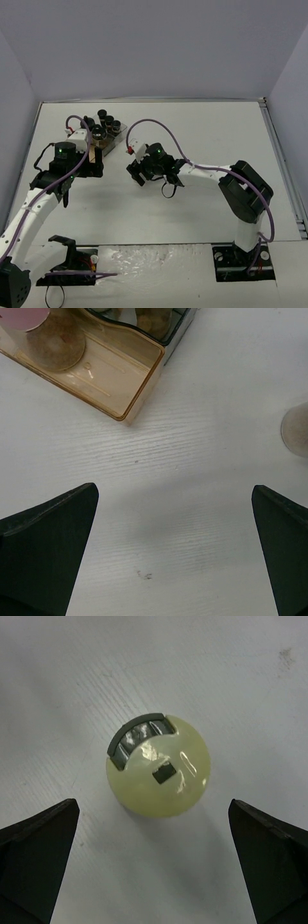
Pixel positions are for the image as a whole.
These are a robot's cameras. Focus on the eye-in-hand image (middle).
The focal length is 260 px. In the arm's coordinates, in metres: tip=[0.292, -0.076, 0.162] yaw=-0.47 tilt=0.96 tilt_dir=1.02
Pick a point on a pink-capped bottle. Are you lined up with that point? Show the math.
Pink-capped bottle: pixel (23, 309)
Where the gripper would land if it went straight down: (165, 484)
Gap right in the image ≈ -0.110 m
Gap up in the image ≈ 0.133 m
Image right, in the arm's axes = (cos(yaw), sin(yaw)) = (cos(-0.47), sin(-0.47)) = (0.892, -0.453)
Image up, in the arm's axes = (-sin(yaw), cos(yaw)) = (0.453, 0.892)
Move = gap right × image right + gap up × image up = -0.110 × (0.892, -0.453) + 0.133 × (0.453, 0.892) = (-0.038, 0.168) m
New position = tip + move = (0.292, -0.076) + (-0.038, 0.168) = (0.254, 0.092) m
Length of the move = √((-0.038)² + 0.168²) = 0.172 m
Lined up (within 0.02 m)? 0.172 ≥ 0.02, so no
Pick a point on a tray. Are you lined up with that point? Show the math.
Tray: pixel (123, 375)
Where the gripper would land if it went straight down: (165, 484)
Gap right in the image ≈ -0.048 m
Gap up in the image ≈ 0.123 m
Image right, in the arm's axes = (cos(yaw), sin(yaw)) = (cos(-0.47), sin(-0.47)) = (0.892, -0.453)
Image up, in the arm's axes = (-sin(yaw), cos(yaw)) = (0.453, 0.892)
Move = gap right × image right + gap up × image up = -0.048 × (0.892, -0.453) + 0.123 × (0.453, 0.892) = (0.013, 0.131) m
New position = tip + move = (0.292, -0.076) + (0.013, 0.131) = (0.305, 0.055) m
Length of the move = √(0.013² + 0.131²) = 0.132 m
Lined up (within 0.02 m)? 0.132 ≥ 0.02, so no
